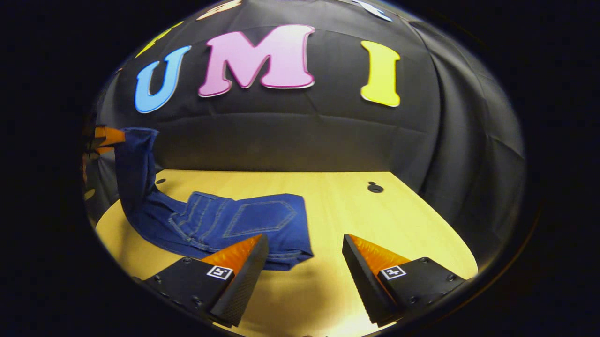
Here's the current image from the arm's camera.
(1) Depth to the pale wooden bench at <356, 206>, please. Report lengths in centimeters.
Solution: 37.4 cm
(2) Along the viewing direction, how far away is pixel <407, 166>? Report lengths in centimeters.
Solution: 57.1 cm
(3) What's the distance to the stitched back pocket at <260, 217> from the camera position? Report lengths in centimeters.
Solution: 25.8 cm
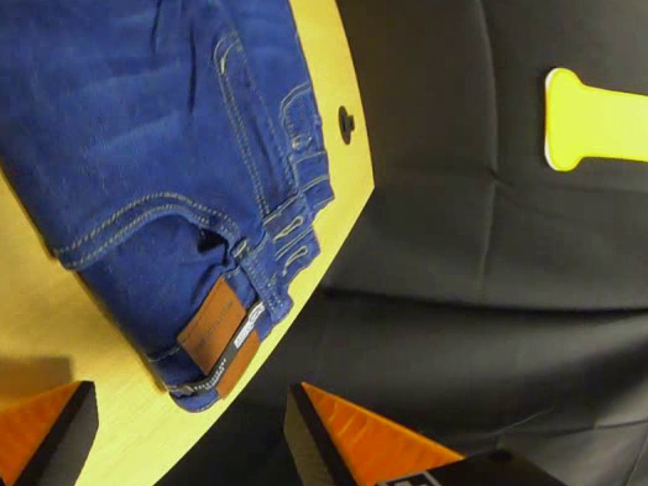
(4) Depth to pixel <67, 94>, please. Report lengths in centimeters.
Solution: 12.4 cm
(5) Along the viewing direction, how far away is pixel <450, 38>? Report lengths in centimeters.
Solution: 50.4 cm
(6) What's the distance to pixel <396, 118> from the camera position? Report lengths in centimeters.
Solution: 62.2 cm
